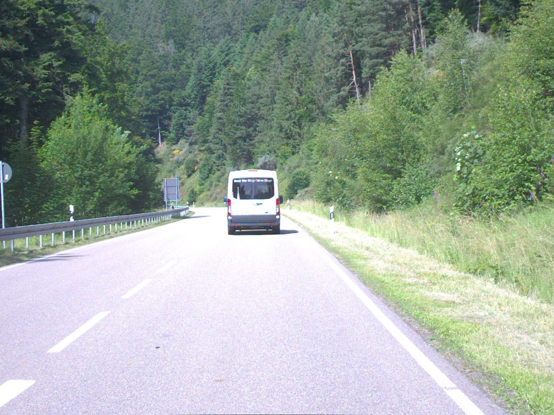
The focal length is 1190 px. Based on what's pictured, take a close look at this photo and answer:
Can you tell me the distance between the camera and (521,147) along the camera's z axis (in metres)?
28.5

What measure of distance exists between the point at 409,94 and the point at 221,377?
1764 inches

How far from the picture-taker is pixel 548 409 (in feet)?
28.0

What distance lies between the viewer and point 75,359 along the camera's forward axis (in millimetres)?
11096

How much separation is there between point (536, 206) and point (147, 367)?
1915 centimetres

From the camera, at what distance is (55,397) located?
8967 millimetres

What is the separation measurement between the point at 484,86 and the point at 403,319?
3763cm

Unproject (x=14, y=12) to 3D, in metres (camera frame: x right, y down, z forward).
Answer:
(-17.03, -12.60, 76.69)

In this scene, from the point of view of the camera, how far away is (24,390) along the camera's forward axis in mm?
9282

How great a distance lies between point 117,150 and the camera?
230ft

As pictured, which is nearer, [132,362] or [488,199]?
[132,362]

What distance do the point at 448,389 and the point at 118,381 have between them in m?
2.69

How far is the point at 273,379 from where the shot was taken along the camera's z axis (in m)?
9.87

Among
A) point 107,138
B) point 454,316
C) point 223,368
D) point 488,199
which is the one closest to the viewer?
point 223,368

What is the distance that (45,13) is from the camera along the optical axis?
77.2 m

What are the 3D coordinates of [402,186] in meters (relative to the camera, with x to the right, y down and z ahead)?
(5.20, -0.88, 49.18)

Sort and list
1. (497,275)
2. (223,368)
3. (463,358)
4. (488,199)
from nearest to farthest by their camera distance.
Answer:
(223,368) → (463,358) → (497,275) → (488,199)

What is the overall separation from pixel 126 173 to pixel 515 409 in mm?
68468

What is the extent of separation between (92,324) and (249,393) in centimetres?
536

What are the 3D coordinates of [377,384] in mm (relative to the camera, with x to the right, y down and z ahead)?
(814, 1427, 9640)

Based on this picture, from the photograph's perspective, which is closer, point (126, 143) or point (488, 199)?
point (488, 199)

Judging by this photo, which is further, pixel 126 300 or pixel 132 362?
pixel 126 300

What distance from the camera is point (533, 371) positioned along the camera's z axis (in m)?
10.4
